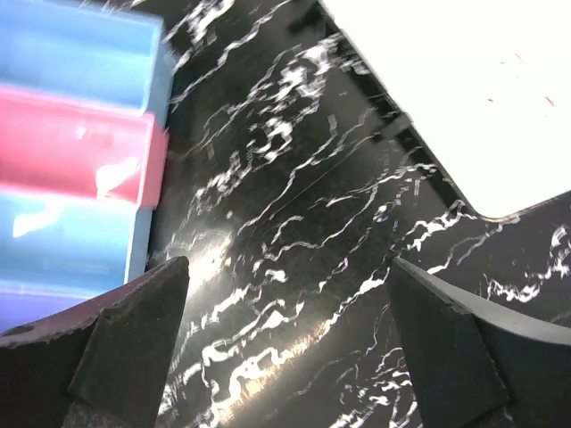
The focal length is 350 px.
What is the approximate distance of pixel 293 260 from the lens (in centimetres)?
37.1

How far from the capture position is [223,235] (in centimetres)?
36.0

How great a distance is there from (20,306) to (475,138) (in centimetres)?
46.0

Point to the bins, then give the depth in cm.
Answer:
(71, 147), 33.0 cm

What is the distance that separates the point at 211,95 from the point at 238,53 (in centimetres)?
5.0

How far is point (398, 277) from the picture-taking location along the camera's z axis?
0.441ft

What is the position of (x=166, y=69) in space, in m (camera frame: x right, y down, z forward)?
(-0.109, -0.131, 0.308)

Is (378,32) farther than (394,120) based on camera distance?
No

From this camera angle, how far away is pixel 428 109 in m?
0.33

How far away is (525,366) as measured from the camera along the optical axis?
0.201 feet

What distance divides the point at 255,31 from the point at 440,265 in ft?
1.04

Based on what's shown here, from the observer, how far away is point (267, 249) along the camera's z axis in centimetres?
36.6

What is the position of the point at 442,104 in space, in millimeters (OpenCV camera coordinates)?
(145, -106, 327)

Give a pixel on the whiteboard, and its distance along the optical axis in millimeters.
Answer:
(482,98), 310 millimeters

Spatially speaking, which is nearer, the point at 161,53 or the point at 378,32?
the point at 161,53

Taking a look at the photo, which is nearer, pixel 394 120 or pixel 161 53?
pixel 161 53

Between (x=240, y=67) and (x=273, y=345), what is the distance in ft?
0.96

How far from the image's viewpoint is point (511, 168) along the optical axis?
32.8cm

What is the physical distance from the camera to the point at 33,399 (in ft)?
0.20
